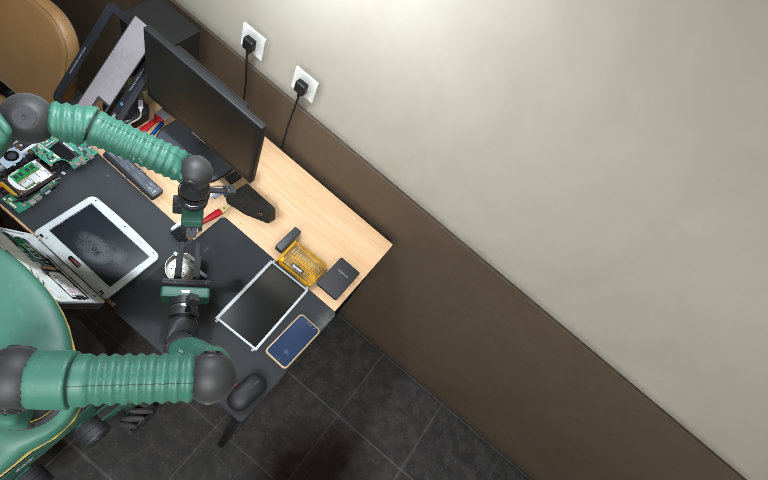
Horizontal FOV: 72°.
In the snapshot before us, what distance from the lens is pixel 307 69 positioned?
1.510m

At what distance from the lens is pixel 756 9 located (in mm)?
836

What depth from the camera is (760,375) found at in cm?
128.7

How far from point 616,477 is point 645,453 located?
258mm

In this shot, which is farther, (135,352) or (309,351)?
(309,351)

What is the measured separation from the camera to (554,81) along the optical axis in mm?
1106

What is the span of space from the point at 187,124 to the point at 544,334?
1.230 meters

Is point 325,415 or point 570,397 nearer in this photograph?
point 570,397

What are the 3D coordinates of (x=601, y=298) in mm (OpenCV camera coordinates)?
(583, 157, 1425)

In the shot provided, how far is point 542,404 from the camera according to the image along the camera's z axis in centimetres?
190.7

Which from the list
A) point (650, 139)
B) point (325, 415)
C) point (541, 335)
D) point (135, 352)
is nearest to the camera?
point (650, 139)

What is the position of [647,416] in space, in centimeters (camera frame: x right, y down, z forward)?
(79.9, 53.5, 161.2)

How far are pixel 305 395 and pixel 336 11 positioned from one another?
1496mm

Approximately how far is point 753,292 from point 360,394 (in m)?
1.526

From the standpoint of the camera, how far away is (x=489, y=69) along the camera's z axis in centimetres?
117.6

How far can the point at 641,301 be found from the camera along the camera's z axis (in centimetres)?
135.2

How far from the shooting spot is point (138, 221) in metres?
1.500

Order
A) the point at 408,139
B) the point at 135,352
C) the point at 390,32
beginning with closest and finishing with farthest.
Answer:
the point at 390,32
the point at 408,139
the point at 135,352

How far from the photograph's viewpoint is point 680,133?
3.368 feet

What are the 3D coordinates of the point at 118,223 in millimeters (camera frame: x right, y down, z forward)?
(-731, -45, 1464)

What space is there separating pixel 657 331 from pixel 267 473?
1.458m

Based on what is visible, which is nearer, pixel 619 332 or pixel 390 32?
pixel 390 32

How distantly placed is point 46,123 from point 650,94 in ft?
3.733
